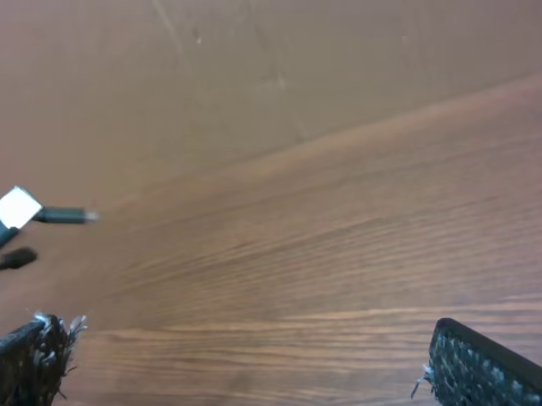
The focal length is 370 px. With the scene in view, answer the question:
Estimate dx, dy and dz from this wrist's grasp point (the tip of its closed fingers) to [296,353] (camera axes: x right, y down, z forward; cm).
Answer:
(2.5, 8.7, 20.2)

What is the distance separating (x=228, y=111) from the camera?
25.10 inches

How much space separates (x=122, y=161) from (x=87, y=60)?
20.4 centimetres

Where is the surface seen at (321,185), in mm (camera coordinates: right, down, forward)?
(67, -24, 495)

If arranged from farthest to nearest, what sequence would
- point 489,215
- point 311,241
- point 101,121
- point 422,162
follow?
point 101,121, point 422,162, point 311,241, point 489,215

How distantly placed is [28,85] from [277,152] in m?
0.509

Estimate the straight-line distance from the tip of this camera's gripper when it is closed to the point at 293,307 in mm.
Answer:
252

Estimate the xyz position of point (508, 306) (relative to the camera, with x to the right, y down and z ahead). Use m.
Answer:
(0.165, 0.072, 0.261)

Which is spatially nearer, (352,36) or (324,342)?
(324,342)

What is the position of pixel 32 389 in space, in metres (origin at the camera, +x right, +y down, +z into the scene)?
(-0.051, 0.040, 0.076)

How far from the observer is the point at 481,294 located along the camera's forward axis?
10.84 inches

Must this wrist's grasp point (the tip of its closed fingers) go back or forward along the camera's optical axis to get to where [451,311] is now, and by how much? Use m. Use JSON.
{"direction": "forward", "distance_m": 0.179}

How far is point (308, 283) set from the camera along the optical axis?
0.356 metres

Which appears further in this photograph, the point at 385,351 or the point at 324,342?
the point at 324,342

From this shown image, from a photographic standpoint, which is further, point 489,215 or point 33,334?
point 489,215

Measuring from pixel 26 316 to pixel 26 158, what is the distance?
1.405 feet

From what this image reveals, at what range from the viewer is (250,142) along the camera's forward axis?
2.175 ft

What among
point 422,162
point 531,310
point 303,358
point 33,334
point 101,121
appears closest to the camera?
point 33,334

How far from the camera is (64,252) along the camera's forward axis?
0.672 m

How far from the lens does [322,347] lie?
292 mm

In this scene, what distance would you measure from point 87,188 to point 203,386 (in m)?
0.649

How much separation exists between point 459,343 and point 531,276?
0.238 meters

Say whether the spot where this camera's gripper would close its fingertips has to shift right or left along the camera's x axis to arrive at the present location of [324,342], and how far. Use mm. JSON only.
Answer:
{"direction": "right", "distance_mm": 47}

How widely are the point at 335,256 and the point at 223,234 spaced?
0.587 ft

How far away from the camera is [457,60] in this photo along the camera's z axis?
20.47 inches

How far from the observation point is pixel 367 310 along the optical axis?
30.4 cm

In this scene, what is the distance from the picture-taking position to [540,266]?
0.276 m
